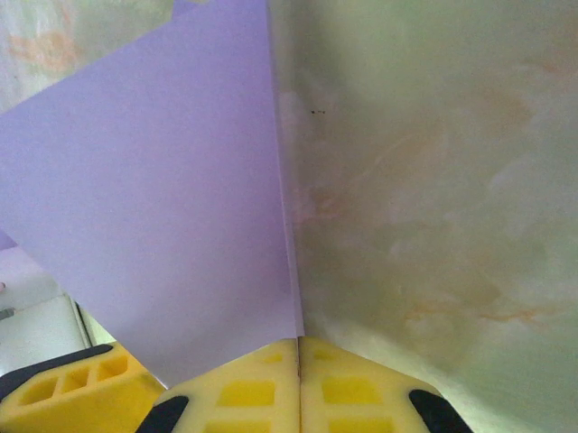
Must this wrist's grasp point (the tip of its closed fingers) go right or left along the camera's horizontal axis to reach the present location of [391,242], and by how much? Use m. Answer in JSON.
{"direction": "right", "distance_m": 0.023}

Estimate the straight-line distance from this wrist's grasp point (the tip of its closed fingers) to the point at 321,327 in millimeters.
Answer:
24

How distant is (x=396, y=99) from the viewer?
3.02 inches

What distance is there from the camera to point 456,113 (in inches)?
2.72

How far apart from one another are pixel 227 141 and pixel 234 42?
27 mm

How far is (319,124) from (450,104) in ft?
0.112

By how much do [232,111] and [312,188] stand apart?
0.106 feet

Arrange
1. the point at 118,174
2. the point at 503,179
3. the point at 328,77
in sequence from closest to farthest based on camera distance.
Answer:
the point at 503,179 < the point at 328,77 < the point at 118,174

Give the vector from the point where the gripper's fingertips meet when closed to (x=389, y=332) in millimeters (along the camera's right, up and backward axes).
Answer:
(25, 5, -4)

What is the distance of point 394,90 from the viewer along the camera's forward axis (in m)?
0.076

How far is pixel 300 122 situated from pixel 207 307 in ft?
0.223

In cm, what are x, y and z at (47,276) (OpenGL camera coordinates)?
(-28.5, -6.9, -40.7)

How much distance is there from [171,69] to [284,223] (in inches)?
2.18

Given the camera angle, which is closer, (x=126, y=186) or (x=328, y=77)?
(x=328, y=77)

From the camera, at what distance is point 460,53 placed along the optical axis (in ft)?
0.215

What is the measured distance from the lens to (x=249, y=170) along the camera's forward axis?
0.106 m

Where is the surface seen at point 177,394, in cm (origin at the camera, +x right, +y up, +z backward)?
(-2.1, -3.3, -6.5)

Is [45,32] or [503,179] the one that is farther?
[45,32]

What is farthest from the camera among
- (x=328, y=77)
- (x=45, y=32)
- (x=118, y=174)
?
(x=45, y=32)

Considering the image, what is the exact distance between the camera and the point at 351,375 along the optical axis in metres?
0.071

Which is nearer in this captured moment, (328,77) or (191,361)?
(328,77)

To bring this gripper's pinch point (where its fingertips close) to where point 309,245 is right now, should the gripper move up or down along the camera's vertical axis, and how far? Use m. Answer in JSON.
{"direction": "up", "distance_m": 0.028}

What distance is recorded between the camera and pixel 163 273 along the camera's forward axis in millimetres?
117

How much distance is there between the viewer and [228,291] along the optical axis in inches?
4.60

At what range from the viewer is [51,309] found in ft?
1.329

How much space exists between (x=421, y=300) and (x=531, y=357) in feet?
0.080

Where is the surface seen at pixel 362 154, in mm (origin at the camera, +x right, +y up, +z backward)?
(18, 15, -87)
